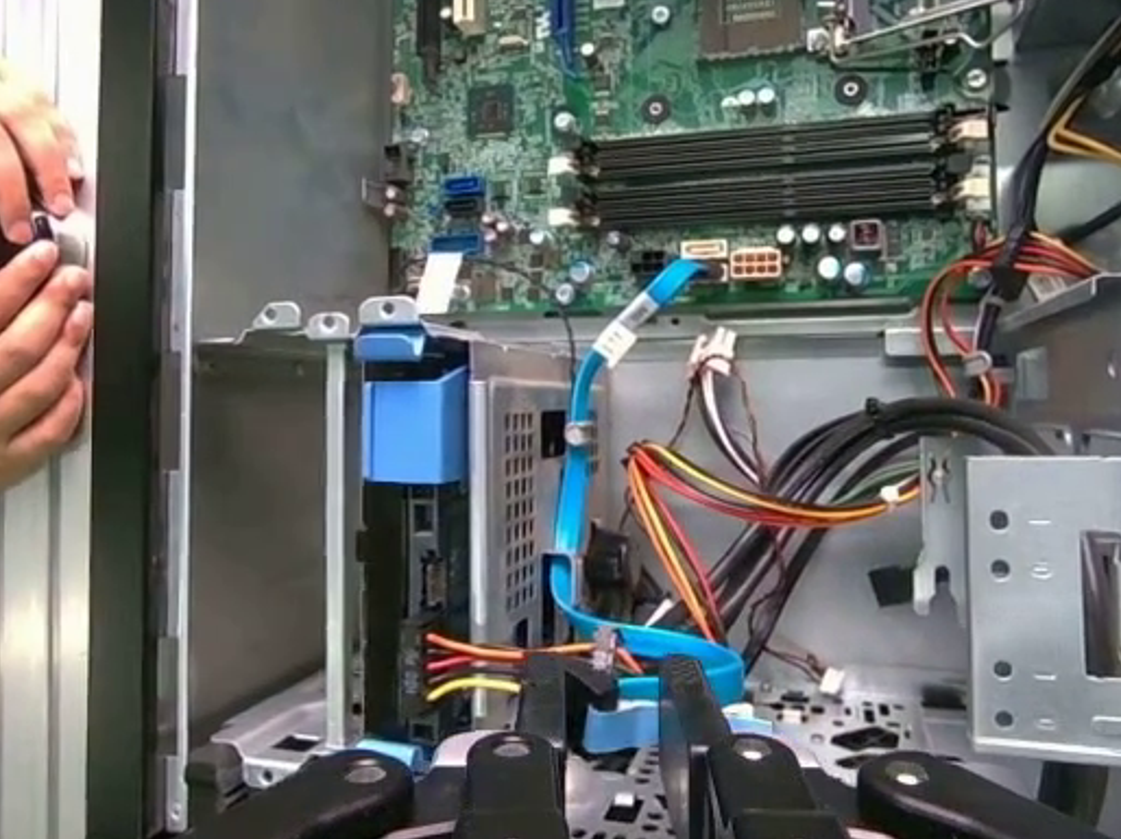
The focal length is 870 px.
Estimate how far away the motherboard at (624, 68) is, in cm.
35.9
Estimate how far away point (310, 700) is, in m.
0.27
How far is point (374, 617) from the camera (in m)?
0.23
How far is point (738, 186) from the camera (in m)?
0.34
